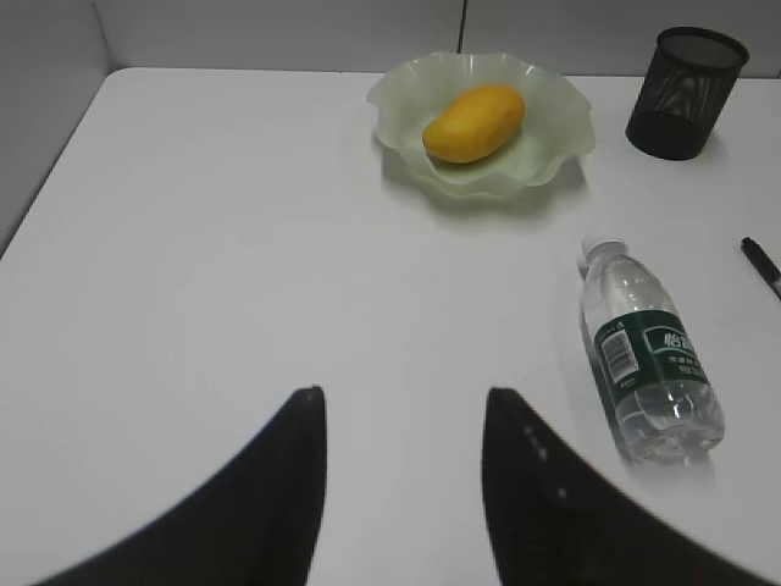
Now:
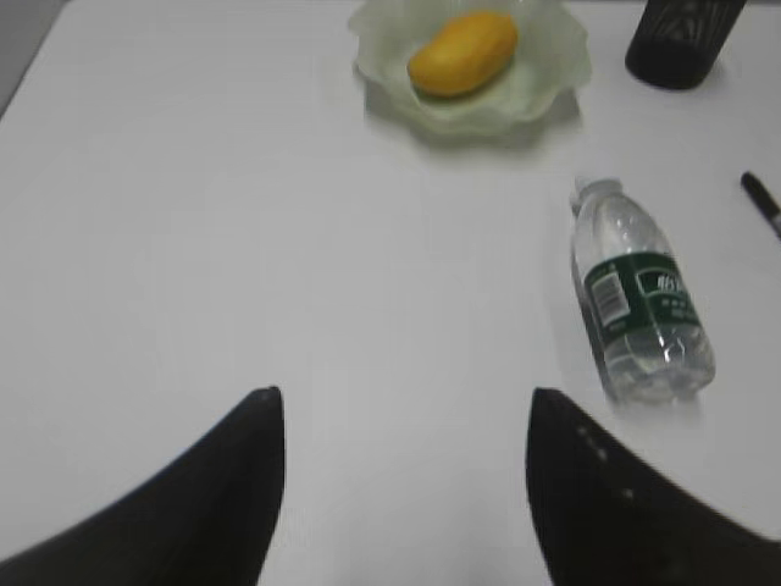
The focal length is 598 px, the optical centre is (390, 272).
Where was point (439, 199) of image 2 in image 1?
[453, 260]
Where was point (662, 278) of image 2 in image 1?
[668, 336]
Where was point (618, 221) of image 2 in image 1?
[624, 281]
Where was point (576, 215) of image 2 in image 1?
[584, 276]
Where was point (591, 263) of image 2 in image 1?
[600, 322]
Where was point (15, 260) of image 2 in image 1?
[50, 315]
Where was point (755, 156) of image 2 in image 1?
[753, 222]
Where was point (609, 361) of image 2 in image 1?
[621, 419]
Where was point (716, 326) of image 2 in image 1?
[724, 385]
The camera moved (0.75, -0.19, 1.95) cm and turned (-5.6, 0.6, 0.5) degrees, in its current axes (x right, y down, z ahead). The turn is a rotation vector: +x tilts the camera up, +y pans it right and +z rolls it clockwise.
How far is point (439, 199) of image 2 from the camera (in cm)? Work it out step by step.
Match in image 1: (453, 260)
Lens distortion: small
With the camera's turn undone = (453, 260) rotated by (5.6, -0.6, -0.5) degrees = (447, 201)
Parallax in x = 447 - 439 = 8 px, too small to triangulate
Depth by eye ≈ 47.0 cm
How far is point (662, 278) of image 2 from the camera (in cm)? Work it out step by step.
Match in image 1: (668, 336)
Lens distortion: small
With the camera's turn undone = (668, 336) rotated by (5.6, -0.6, -0.5) degrees = (659, 275)
Parallax in x = 659 - 662 = -3 px, too small to triangulate
Depth by eye ≈ 36.3 cm
